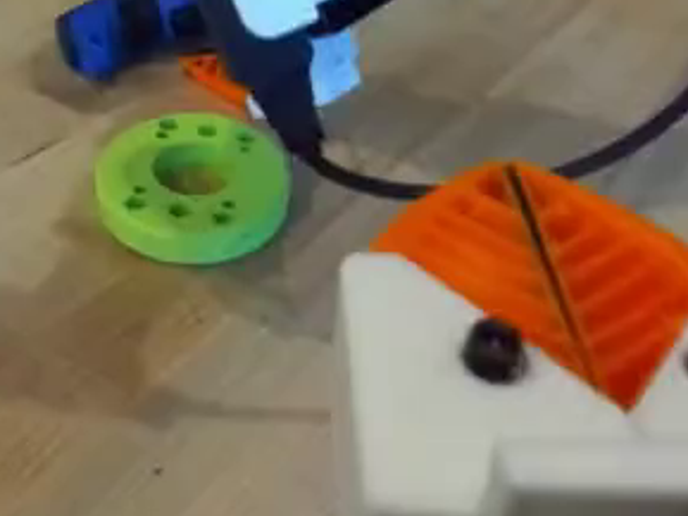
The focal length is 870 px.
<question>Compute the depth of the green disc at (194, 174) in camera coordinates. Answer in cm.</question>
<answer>About 41.7cm.</answer>
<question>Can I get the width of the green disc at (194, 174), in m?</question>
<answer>About 0.086m.</answer>
